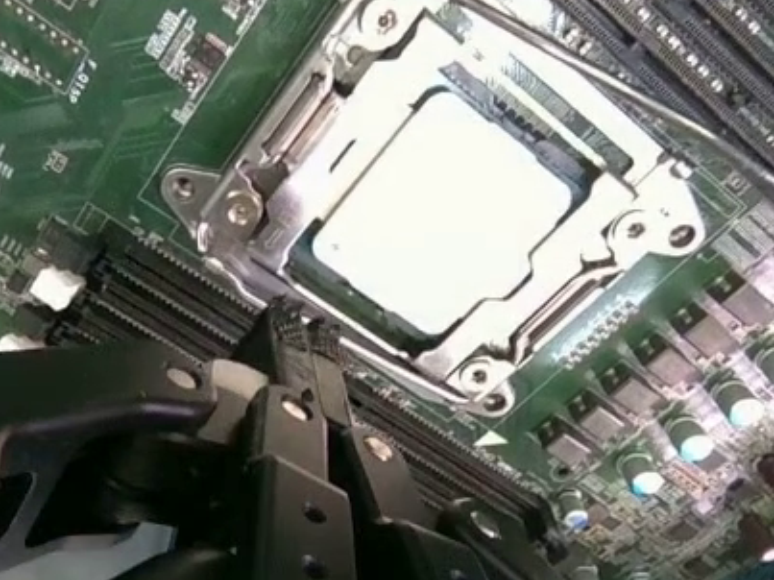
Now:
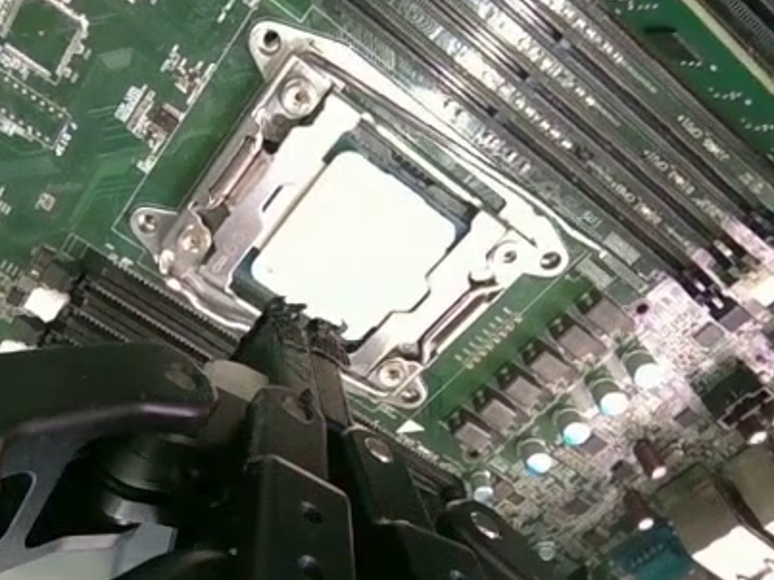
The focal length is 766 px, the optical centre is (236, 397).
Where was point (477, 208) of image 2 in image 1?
[599, 168]
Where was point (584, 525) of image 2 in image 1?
[689, 553]
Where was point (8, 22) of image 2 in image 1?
out of view
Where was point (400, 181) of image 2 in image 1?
[506, 132]
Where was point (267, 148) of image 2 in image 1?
[339, 91]
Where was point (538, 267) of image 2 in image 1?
[667, 244]
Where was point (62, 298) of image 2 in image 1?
[76, 282]
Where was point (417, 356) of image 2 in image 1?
[508, 354]
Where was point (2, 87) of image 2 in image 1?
[3, 13]
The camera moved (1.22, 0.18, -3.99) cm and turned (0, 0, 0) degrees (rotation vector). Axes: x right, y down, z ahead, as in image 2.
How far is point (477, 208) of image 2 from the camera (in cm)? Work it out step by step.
Same point in image 1: (599, 168)
Lens distortion: small
With the camera's turn undone = (599, 168) rotated by (0, 0, 0) degrees = (599, 168)
Parallax in x = 599 - 477 = 122 px
Pixels from centre = 599 - 236 = 363 px
Depth = (focal length * move right - pixels from centre * move ahead) / parallax = (766 * 1.22 - 363 * (-3.99)) / 122 = (934.52 - (-1448.37)) / 122 = 2382.89 / 122 = 19.5 cm
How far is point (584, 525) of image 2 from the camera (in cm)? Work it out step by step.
Same point in image 1: (689, 553)
Lens distortion: small
With the camera's turn undone = (689, 553) rotated by (0, 0, 0) degrees = (689, 553)
Parallax in x = 689 - 584 = 105 px
Pixels from centre = 689 - 236 = 453 px
Depth = (focal length * move right - pixels from centre * move ahead) / parallax = (766 * 1.22 - 453 * (-3.99)) / 105 = (934.52 - (-1807.47)) / 105 = 2741.99 / 105 = 26.1 cm
